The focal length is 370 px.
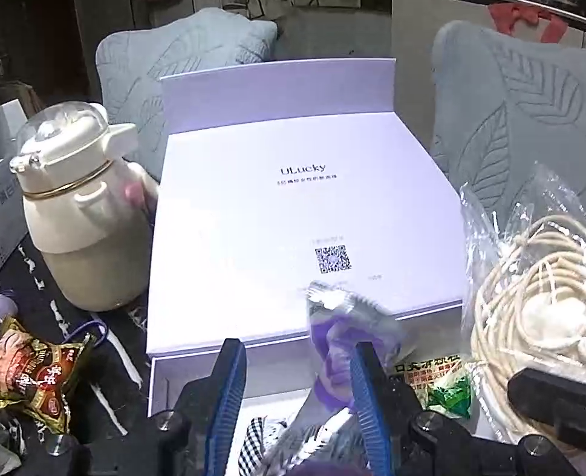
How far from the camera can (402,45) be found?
4.400ft

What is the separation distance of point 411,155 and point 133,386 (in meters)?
0.28

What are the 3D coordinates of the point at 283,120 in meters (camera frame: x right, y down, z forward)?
(-0.008, -0.109, 0.333)

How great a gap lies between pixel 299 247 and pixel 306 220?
0.02 meters

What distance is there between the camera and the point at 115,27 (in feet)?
7.98

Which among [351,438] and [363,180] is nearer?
[351,438]

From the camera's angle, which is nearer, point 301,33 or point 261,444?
point 261,444

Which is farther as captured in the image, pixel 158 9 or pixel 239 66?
pixel 158 9

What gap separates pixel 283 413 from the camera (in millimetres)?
207

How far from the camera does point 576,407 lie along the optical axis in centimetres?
7.4

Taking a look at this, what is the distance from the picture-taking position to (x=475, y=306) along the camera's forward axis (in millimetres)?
132

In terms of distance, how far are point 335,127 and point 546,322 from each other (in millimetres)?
260

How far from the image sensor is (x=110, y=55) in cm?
52.9

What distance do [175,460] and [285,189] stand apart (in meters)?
0.22

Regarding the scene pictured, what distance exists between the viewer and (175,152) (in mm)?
302

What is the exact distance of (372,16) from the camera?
168.1cm

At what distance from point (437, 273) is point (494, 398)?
113mm

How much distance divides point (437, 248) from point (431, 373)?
0.260 feet

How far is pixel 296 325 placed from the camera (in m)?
0.19

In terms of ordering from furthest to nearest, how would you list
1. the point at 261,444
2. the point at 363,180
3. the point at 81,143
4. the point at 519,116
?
the point at 519,116
the point at 363,180
the point at 81,143
the point at 261,444

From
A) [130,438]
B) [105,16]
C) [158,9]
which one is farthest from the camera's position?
[105,16]

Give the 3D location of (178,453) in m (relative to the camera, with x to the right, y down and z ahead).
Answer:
(-0.025, 0.047, 0.068)

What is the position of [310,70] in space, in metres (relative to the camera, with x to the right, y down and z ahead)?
(0.016, -0.153, 0.315)
